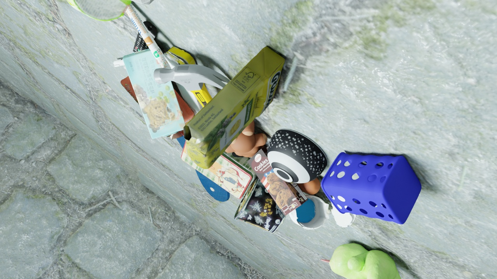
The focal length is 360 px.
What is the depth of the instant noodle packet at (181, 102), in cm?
88.2
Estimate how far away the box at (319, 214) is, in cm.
78.9
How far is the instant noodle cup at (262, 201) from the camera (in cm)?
94.9
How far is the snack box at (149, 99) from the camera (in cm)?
72.2
